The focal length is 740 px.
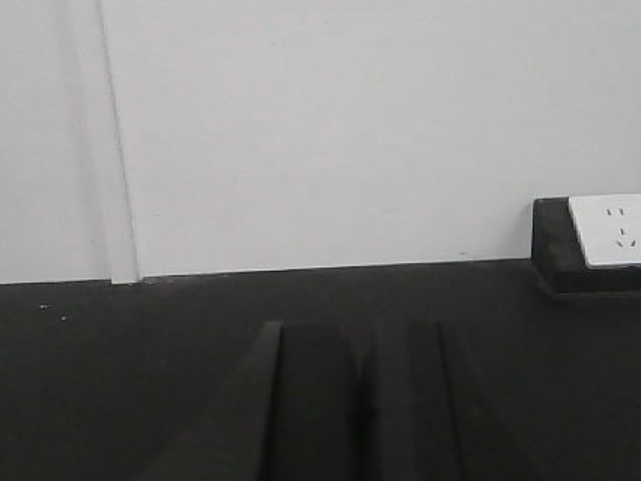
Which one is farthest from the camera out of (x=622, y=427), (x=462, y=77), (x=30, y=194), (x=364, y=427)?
(x=30, y=194)

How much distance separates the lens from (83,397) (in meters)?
0.593

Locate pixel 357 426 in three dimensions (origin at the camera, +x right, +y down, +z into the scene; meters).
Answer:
(0.005, 0.023, 0.094)

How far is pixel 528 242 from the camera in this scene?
77.5cm

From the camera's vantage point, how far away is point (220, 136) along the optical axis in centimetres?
73.9

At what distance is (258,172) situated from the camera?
2.469 ft

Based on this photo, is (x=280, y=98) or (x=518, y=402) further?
(x=280, y=98)

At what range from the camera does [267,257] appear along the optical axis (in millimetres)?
786

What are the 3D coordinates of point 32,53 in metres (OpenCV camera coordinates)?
(-0.273, -0.179, 0.714)

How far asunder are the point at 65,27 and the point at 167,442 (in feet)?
1.324

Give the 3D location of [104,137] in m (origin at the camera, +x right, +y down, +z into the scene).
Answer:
(-0.212, -0.102, 0.740)

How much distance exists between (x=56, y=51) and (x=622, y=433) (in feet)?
1.931

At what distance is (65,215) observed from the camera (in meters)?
0.771

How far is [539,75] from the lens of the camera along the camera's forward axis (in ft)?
2.334

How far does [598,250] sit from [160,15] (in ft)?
1.549

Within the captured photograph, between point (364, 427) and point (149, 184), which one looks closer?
point (364, 427)

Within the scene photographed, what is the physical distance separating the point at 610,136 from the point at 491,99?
0.128 metres

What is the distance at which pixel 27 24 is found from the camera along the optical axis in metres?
0.705

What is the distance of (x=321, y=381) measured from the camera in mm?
102

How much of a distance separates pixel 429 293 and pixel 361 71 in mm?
226

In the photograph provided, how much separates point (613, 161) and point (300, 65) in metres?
0.332

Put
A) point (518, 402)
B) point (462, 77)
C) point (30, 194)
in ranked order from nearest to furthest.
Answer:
1. point (518, 402)
2. point (462, 77)
3. point (30, 194)

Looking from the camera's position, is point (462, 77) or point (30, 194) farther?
point (30, 194)
